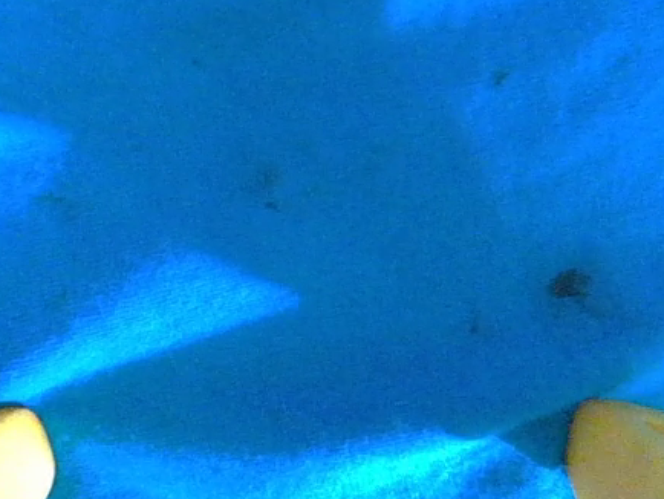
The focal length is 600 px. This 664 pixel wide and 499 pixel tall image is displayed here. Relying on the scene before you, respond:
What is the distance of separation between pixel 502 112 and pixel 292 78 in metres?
0.027

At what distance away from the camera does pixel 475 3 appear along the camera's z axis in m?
0.072

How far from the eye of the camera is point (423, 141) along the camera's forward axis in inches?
3.01

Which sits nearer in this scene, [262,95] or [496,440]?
[262,95]

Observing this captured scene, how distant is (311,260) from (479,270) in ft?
0.076

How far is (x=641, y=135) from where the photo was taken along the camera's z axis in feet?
0.257

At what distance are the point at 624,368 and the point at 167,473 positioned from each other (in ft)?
0.226

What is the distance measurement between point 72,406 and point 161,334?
0.018 meters

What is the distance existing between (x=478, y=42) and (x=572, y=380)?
51 millimetres

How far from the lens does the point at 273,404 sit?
89 mm

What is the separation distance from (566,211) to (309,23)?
0.138 feet

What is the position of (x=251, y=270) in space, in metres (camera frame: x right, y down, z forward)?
(-0.011, 0.003, 0.081)

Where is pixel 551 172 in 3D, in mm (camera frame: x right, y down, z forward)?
(28, -10, 80)

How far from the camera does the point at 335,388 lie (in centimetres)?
8.9

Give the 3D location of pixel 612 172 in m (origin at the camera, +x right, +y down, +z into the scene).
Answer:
(0.036, -0.010, 0.080)

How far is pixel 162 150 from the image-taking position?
0.246 feet

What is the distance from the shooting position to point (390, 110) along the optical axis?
2.94 inches

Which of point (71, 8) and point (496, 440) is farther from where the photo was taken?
point (496, 440)

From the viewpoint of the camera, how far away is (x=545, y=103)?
0.251 feet

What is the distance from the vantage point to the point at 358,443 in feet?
0.296
